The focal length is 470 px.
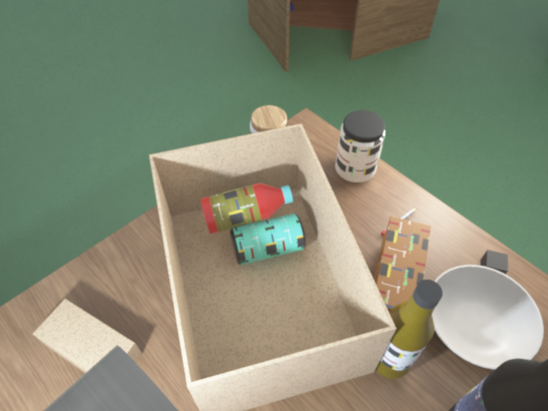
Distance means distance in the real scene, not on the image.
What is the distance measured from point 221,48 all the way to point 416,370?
1898mm

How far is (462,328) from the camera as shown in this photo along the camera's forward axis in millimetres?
753

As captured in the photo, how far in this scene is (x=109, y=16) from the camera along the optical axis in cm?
242.6

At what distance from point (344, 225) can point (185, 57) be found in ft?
5.821

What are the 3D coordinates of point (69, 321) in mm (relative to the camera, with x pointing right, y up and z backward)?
(-314, -178, -716)

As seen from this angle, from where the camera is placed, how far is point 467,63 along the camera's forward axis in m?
2.164

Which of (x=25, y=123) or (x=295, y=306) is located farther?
(x=25, y=123)

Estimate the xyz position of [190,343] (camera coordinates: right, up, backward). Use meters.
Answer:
(-0.118, -0.195, -0.661)

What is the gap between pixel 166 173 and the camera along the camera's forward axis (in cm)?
79.7

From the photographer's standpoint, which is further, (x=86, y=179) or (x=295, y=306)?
(x=86, y=179)

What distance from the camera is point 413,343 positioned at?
597mm

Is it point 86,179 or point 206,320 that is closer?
point 206,320

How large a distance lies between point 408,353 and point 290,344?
0.193 meters

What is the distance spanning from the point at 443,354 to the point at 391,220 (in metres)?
0.222

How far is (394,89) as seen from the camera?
2.059 meters

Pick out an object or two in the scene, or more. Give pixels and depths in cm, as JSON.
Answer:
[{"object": "bottle", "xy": [243, 206], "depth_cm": 77.2}, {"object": "can", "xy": [268, 238], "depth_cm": 78.6}, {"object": "bowl", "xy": [487, 316], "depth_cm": 76.4}]

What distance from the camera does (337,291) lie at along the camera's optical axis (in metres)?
0.793

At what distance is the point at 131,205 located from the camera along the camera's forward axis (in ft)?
5.527
